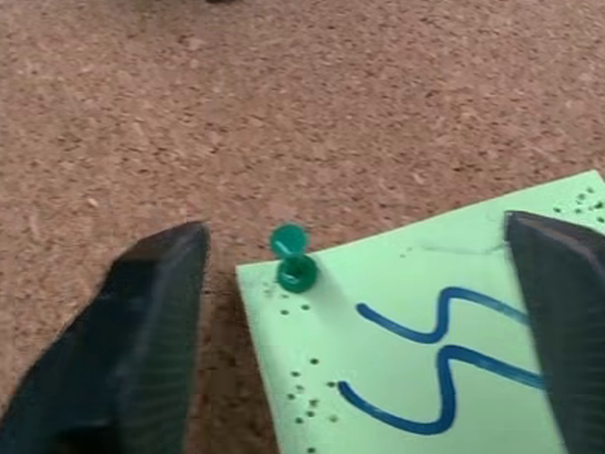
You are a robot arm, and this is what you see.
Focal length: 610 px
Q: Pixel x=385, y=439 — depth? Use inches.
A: 3.9 in
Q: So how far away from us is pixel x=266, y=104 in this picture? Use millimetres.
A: 134 mm
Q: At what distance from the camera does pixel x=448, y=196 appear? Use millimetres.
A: 120 mm
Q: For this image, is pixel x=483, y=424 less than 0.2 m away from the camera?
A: Yes
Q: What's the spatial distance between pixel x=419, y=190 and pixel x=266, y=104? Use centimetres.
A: 4.0 cm
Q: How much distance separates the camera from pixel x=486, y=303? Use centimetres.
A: 10.8 cm
